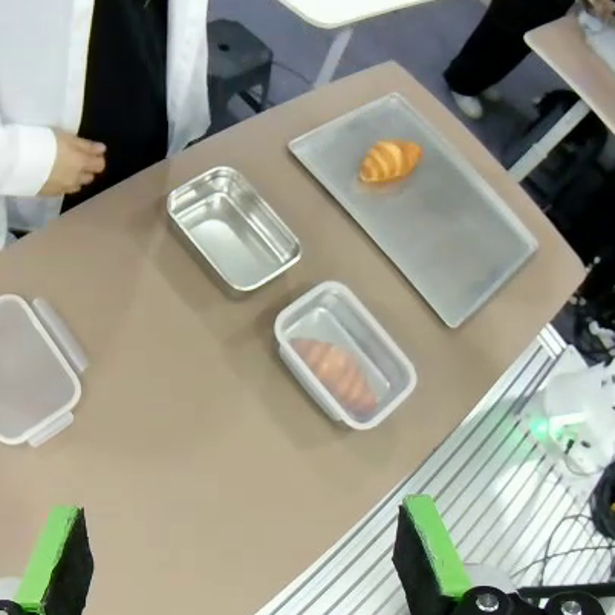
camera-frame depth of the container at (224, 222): 81.1 cm
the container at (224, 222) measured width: 18.8 cm
